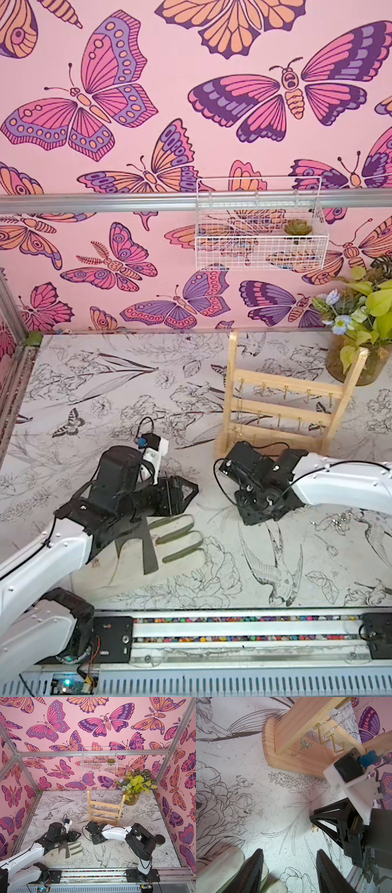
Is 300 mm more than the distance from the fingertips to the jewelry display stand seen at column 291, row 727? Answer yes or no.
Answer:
yes
